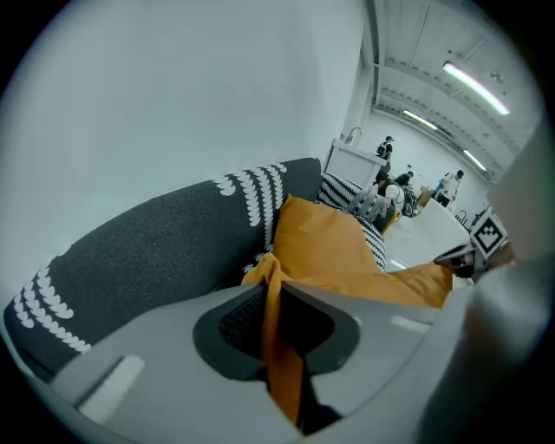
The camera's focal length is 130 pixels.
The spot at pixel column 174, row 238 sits 24 cm from the camera.
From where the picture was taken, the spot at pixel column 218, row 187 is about 31 cm away.
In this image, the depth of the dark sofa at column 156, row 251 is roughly 21 cm.
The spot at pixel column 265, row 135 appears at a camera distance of 40 cm.
